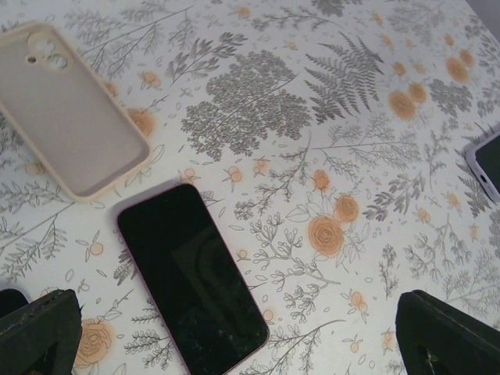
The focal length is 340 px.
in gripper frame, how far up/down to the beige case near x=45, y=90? up by 2.7 centimeters
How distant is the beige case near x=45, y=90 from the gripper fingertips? approximately 26.3 centimeters
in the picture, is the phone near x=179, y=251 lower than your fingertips no
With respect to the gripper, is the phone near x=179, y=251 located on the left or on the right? left
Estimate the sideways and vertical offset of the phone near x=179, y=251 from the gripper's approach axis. left by 4.6 centimeters / down by 8.7 centimeters
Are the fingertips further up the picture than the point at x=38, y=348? yes
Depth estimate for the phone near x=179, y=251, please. approximately 26.5 centimeters
